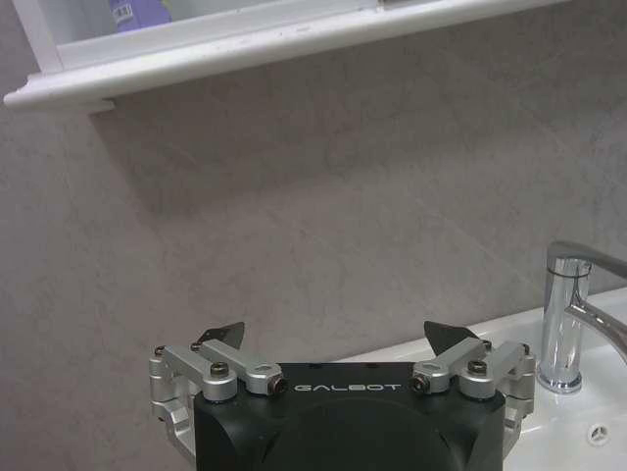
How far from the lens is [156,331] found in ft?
1.34

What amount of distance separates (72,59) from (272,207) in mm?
197

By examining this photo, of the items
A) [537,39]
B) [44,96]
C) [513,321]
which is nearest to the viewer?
[44,96]

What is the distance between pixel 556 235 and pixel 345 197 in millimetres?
247

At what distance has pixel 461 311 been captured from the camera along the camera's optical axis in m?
0.44

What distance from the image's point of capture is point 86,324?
1.308ft

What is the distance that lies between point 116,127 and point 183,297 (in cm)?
17.7

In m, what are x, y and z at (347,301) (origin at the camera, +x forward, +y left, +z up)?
(0.422, -0.035, -0.066)

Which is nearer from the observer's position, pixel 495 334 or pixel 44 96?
pixel 44 96

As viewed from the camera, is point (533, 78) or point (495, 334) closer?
point (533, 78)

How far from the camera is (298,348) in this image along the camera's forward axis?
432 mm

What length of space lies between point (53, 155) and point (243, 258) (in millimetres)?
198

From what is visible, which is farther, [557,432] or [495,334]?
[495,334]

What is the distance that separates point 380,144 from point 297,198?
98mm

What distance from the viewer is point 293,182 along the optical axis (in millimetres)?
380

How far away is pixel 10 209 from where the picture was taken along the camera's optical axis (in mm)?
359

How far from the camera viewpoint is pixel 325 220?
15.50 inches

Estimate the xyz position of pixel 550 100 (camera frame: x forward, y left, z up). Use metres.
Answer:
(0.387, -0.237, 0.142)

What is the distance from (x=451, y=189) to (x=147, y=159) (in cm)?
30.2

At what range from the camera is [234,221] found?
38.4 cm

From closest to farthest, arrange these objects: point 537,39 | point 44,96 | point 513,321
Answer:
point 44,96, point 537,39, point 513,321

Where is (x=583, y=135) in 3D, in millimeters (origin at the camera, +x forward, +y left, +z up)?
(402, -281, 110)

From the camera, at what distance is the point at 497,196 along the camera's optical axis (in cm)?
40.9
